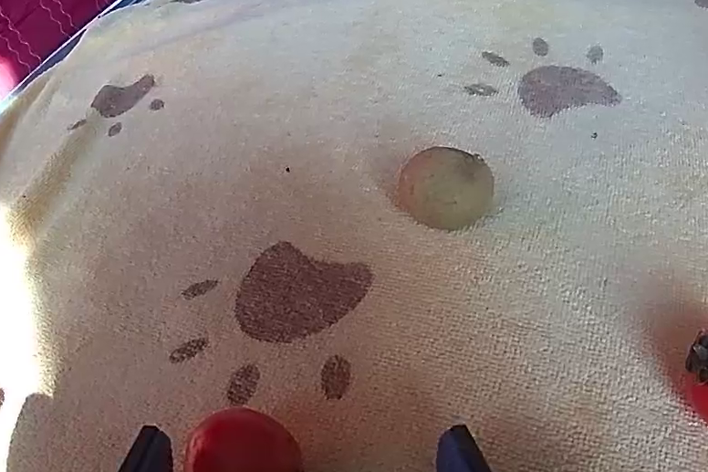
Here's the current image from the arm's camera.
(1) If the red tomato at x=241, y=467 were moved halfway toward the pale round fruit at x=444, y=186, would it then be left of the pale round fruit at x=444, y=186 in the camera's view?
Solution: yes
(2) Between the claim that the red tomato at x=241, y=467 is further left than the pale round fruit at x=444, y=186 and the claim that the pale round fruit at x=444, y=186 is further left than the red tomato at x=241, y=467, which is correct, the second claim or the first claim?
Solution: the first claim
